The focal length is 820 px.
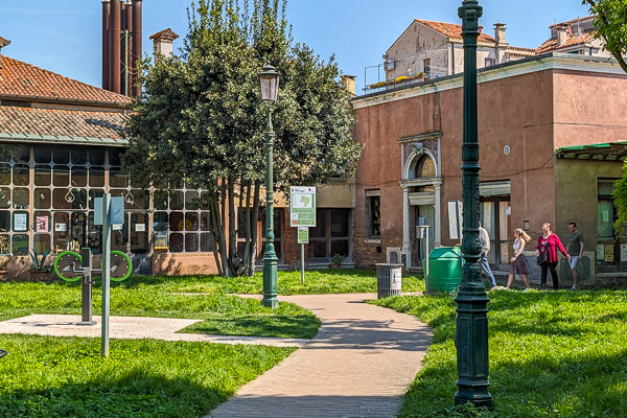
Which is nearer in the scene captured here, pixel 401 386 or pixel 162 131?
pixel 401 386

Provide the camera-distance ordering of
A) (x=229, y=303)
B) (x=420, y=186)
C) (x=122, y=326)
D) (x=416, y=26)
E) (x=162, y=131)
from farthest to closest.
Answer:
1. (x=416, y=26)
2. (x=420, y=186)
3. (x=162, y=131)
4. (x=229, y=303)
5. (x=122, y=326)

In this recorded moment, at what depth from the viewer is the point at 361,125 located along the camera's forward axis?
102ft

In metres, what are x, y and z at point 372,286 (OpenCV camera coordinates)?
(1.61, 2.12, 22.36)

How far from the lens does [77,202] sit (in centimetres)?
2472

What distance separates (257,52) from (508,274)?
10025 mm

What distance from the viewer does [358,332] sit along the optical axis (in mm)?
13492

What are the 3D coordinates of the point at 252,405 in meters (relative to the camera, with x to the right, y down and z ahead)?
(-0.60, 1.94, 8.08)

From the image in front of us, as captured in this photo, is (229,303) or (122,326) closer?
(122,326)

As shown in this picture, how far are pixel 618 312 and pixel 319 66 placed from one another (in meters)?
13.7

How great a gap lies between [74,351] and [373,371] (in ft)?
12.5

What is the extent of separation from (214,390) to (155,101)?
15.8 metres

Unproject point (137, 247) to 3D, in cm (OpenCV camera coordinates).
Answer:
(-558, 121, 2598)

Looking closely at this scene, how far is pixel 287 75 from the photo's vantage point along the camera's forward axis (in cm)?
2388

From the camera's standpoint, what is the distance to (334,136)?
81.6ft

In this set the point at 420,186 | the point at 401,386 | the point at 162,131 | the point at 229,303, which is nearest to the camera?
the point at 401,386

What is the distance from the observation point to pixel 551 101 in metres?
23.5

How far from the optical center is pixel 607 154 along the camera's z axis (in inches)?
922

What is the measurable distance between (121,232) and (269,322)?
1274cm

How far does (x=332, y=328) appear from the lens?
14.1 m

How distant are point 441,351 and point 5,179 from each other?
56.0ft

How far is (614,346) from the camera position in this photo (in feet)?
33.3
